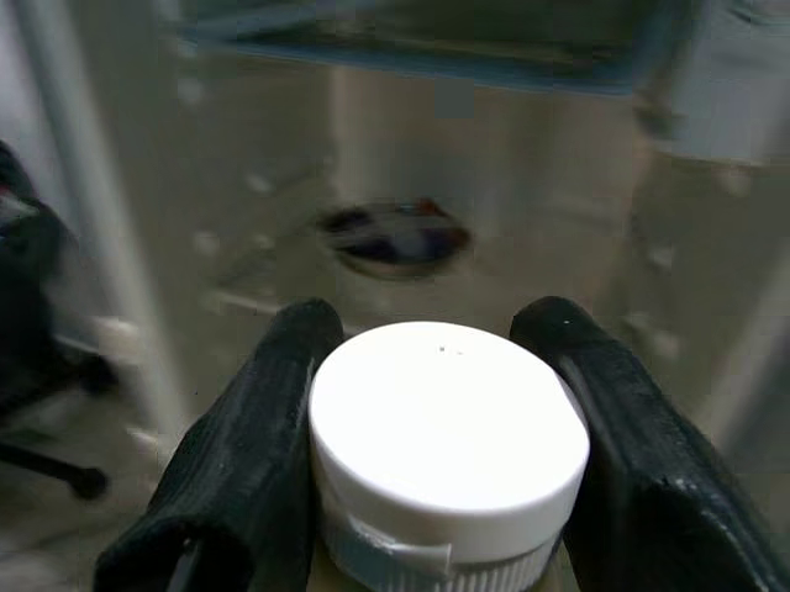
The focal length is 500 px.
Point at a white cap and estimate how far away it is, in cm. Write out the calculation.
Pixel: (451, 437)
Edges: (316, 458), (583, 426)
Apparent span = √((583 - 316)² + (458 - 426)²) = 269 px
Actual span ≈ 3.4 cm
Distance from the camera = focal length × actual span / apparent span = 500 × 3.4 / 269 = 6.3 cm
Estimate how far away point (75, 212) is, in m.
0.343
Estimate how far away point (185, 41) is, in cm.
36.3
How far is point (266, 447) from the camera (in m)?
0.058
